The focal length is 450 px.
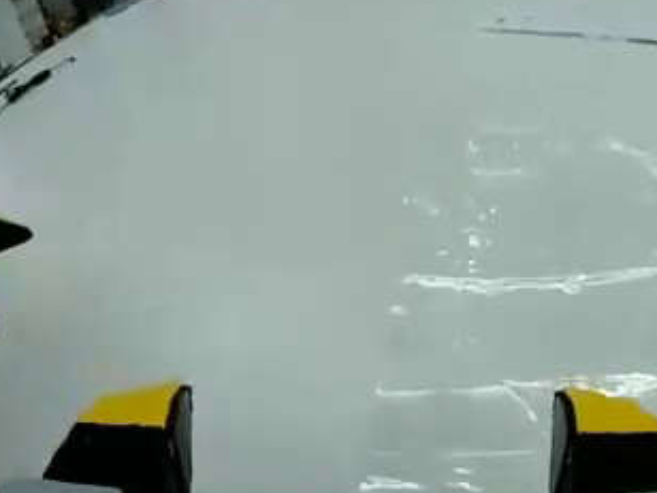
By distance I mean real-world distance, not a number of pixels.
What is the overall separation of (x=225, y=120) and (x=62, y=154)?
0.800 feet

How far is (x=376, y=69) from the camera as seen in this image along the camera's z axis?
0.428 metres

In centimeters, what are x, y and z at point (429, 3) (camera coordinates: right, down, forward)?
(13.9, -33.7, 55.2)

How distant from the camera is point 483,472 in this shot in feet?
0.504

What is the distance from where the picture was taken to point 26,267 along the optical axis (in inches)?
13.04

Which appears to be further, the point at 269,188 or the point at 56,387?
the point at 269,188

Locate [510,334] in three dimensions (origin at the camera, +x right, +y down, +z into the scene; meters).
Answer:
(0.082, 0.042, 0.193)

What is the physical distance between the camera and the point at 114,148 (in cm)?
45.6

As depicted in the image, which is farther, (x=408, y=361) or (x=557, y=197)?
(x=557, y=197)

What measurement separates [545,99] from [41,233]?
461 mm

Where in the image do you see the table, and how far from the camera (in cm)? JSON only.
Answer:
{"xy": [220, 184], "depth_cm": 34.5}

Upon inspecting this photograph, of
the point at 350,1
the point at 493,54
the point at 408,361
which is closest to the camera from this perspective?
the point at 408,361

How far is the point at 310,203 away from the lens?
300 millimetres

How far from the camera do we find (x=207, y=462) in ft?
0.605

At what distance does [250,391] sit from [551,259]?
0.165 metres

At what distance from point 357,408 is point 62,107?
0.719 m

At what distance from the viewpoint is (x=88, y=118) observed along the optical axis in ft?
1.838

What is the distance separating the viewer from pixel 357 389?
19.6 cm
